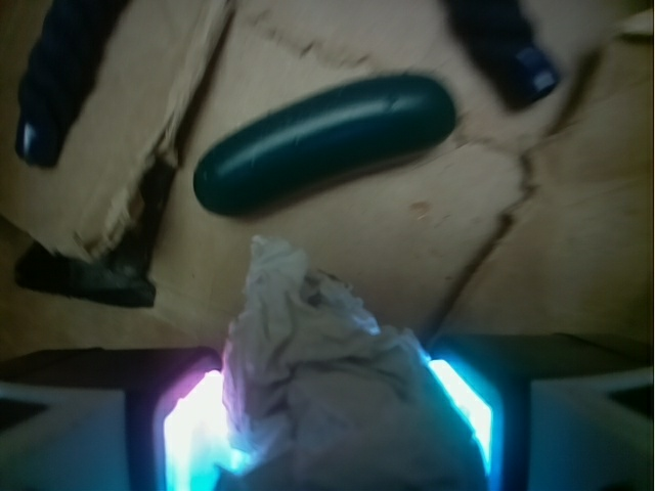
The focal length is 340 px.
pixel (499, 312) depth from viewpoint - 105 millimetres
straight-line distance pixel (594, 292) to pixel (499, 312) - 31 millimetres
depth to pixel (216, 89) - 103 millimetres
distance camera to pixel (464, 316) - 106 millimetres
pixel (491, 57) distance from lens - 90 millimetres
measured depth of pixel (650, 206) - 94 millimetres
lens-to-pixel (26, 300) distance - 117 millimetres
